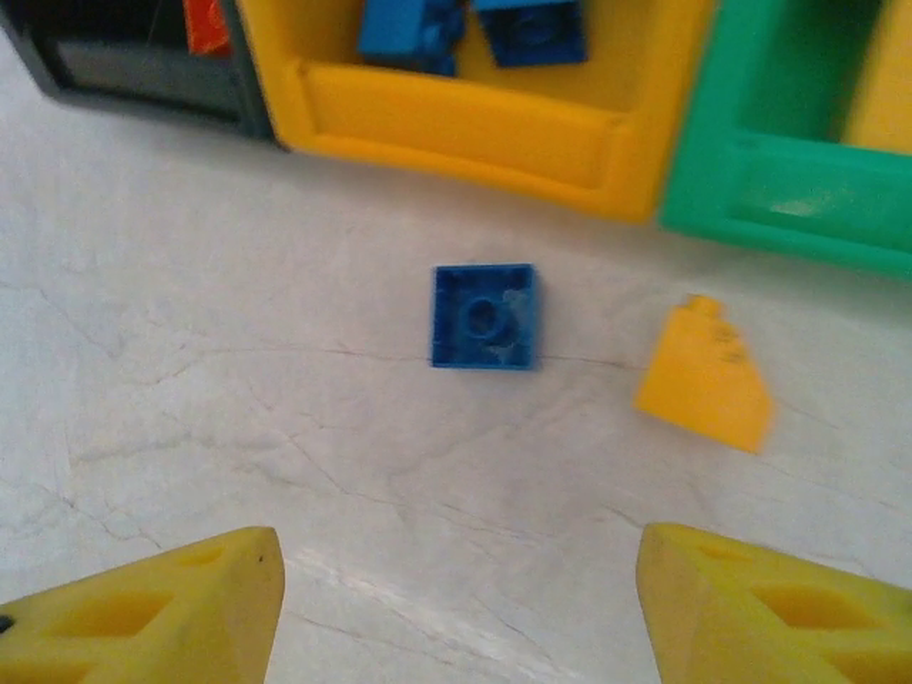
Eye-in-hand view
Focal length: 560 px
1. To drag the yellow lego near <704, 385> away from the blue brick near <486, 305>, should I pull it rightward in the picture?
Yes
2. Tap the blue brick near <486, 305> on its left side, camera view. Does the blue brick near <486, 305> end up closer or farther, relative to the yellow lego near <704, 385>?
Closer
3. If this image were displayed normally, would the part of the green container near <764, 177> show up on the right or left half?
Right
